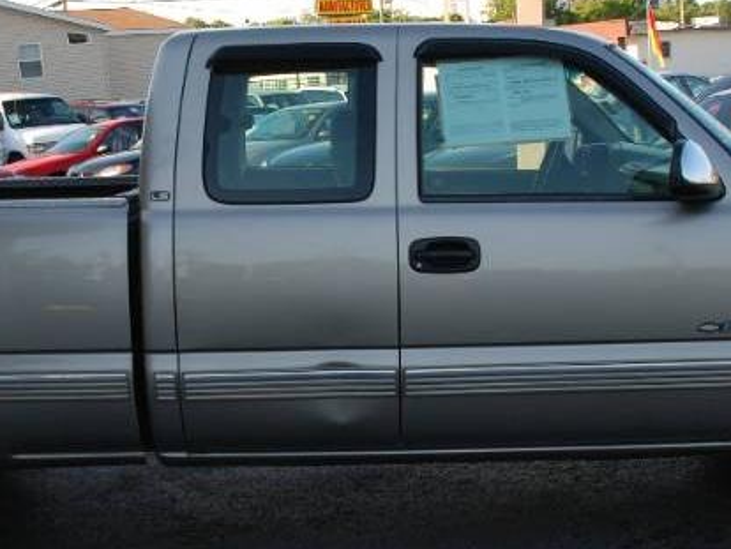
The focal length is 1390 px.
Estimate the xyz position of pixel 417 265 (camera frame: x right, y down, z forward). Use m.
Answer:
(0.18, -0.03, 4.75)

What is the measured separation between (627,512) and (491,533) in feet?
1.99

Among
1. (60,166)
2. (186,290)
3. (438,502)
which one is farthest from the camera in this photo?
(60,166)

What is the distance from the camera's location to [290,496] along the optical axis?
236 inches

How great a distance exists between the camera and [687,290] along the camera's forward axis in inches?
191

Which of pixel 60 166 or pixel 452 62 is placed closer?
pixel 452 62

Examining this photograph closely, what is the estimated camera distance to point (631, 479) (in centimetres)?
608

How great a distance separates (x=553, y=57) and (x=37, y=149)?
2198cm

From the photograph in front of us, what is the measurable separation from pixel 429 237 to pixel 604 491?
174 centimetres

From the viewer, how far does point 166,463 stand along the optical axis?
16.5 feet

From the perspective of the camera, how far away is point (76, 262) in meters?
4.72

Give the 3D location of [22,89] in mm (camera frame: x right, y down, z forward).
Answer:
(-10418, -5623, 41628)

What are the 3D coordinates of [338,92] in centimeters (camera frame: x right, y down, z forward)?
(-10, -65, 498)

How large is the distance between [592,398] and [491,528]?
0.85 metres

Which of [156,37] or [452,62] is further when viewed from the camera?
[156,37]

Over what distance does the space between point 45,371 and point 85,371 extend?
0.15 m

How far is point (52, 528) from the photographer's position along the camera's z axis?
567cm

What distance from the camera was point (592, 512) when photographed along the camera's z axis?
564 cm

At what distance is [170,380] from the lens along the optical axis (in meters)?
4.79

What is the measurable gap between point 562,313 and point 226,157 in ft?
4.21

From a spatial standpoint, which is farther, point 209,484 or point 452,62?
point 209,484

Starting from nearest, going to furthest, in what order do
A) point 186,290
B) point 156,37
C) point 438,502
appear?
point 186,290 → point 438,502 → point 156,37

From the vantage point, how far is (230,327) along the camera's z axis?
187 inches
